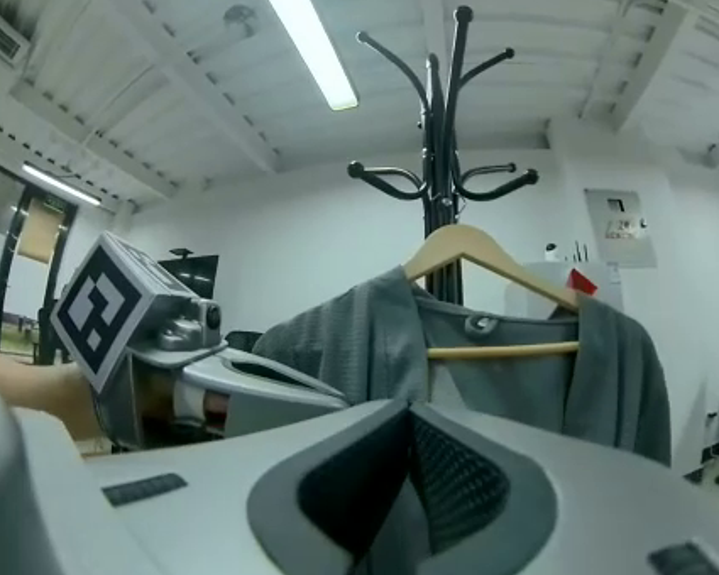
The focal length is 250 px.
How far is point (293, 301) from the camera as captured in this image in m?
2.04

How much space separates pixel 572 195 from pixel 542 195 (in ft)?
0.79

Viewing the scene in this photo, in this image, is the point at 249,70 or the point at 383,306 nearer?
the point at 383,306

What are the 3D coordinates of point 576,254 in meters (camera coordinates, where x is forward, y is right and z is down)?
(1.255, 1.363, -0.200)

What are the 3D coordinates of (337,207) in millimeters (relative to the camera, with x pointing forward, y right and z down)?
(2087, -194, -670)

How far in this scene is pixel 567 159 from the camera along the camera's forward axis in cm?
131.3

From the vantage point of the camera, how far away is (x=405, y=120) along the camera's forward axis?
1825 mm

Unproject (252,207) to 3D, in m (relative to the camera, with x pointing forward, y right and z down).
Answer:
(2.441, -1.079, -0.784)

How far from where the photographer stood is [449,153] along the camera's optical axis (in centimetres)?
31.1

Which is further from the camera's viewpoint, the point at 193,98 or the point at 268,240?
the point at 268,240

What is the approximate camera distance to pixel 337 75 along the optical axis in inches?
44.32

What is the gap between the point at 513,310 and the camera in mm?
1243

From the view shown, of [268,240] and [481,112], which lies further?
[268,240]

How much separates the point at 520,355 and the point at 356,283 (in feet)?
5.53

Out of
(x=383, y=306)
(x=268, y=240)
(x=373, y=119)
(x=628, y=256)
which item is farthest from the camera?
(x=268, y=240)

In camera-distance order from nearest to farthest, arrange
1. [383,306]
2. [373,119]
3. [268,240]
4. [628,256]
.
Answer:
[383,306] → [628,256] → [373,119] → [268,240]

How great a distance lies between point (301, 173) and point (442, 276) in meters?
2.38

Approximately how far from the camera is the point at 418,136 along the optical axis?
77.14 inches

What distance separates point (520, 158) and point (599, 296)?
1.35m

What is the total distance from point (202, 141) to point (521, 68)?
9.473 ft

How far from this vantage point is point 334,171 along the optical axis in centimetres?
219.6

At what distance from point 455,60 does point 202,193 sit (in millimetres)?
3448

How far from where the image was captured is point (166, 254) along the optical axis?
2856mm
